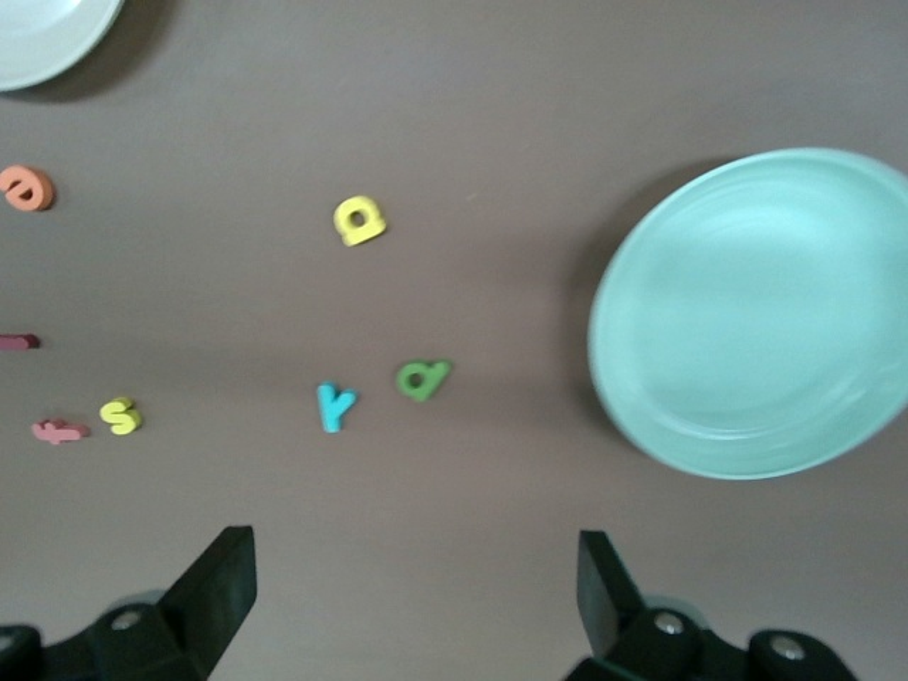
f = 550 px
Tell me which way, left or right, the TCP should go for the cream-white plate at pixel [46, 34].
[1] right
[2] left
2
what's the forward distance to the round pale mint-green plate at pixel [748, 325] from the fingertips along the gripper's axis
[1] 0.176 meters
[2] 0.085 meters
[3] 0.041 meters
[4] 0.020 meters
1
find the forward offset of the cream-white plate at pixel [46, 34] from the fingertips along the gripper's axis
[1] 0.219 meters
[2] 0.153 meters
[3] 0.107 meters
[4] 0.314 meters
2
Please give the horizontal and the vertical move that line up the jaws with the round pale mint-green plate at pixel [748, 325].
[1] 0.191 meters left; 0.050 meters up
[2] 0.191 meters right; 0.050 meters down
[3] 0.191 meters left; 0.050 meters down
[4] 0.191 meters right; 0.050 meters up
4
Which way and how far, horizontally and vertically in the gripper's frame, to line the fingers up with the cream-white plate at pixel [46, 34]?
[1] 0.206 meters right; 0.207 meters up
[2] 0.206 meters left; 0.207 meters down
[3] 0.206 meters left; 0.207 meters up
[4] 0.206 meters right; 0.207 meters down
3
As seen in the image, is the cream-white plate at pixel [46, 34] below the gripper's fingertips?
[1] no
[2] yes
1
